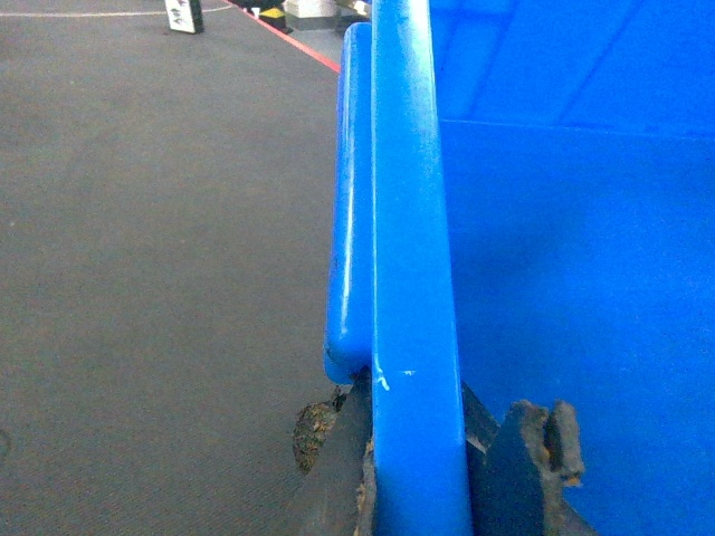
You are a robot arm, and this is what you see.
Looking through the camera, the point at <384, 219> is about 8.6 cm away.
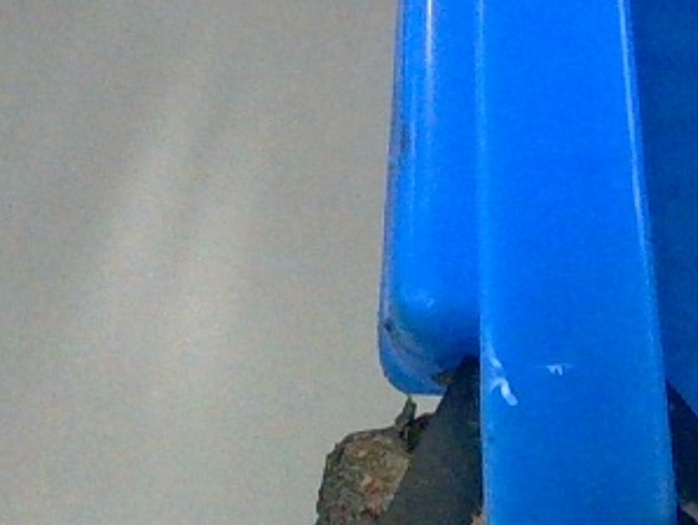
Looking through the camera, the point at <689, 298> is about 24.2 cm away.
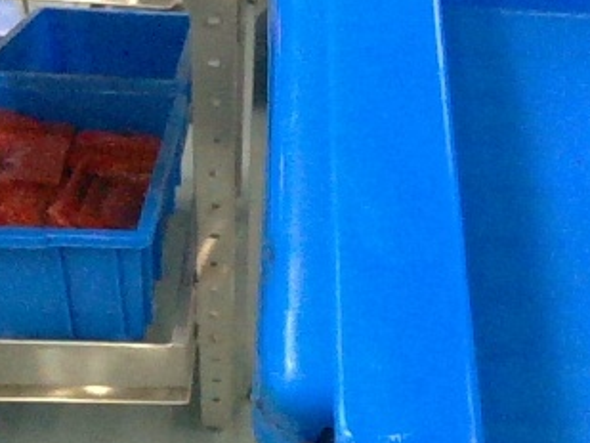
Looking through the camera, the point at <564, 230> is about 26.2 cm away.
